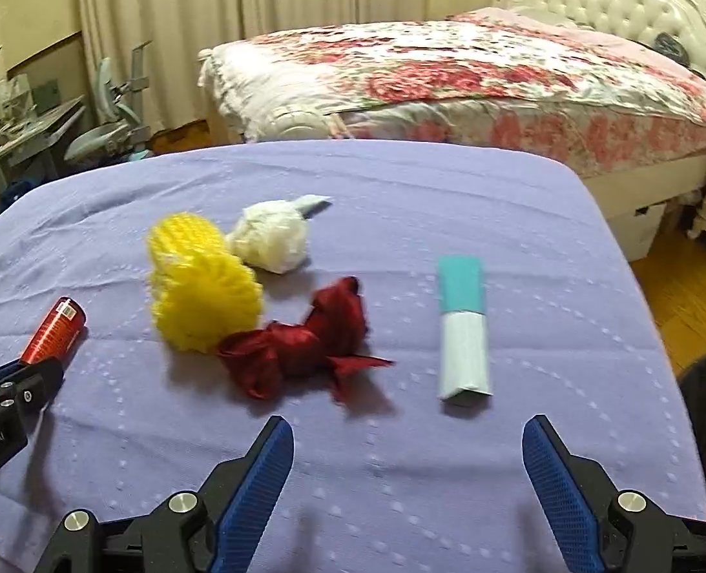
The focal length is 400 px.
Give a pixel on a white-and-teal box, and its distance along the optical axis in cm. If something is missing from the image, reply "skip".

[463, 332], 17 centimetres

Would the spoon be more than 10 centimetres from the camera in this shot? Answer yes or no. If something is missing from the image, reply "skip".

skip

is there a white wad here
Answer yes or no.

yes

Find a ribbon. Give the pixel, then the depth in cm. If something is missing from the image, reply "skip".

[305, 345], 16 centimetres

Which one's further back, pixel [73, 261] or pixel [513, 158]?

pixel [513, 158]

